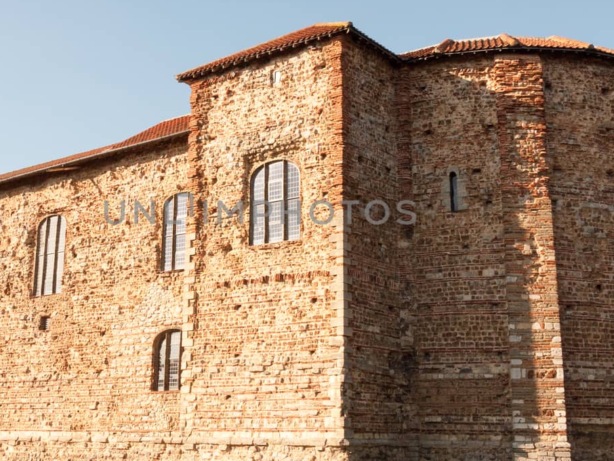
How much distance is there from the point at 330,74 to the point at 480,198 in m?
3.62

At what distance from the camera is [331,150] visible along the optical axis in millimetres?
15247

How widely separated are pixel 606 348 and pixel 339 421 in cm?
509

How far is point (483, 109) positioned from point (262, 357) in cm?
628

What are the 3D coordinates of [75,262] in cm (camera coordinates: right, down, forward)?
(-550, 76, 1982)

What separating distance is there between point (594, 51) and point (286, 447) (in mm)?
9524

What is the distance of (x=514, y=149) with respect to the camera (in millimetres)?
15955

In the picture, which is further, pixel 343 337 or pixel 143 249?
pixel 143 249

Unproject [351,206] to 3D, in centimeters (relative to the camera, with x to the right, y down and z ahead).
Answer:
(78, -43, 1504)

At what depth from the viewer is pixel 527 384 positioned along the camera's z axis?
48.8 feet

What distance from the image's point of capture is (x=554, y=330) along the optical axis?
15.0 meters

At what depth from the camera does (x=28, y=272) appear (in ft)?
68.1

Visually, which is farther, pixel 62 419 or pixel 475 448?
pixel 62 419

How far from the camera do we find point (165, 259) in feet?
60.2

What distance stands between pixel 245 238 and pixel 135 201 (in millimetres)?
4296

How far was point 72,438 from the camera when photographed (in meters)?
18.5

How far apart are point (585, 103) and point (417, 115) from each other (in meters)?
3.18

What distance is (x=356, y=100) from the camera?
15.7m

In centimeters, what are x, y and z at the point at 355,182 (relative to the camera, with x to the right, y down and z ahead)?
(86, -88, 1528)

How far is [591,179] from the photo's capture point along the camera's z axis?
1621 cm
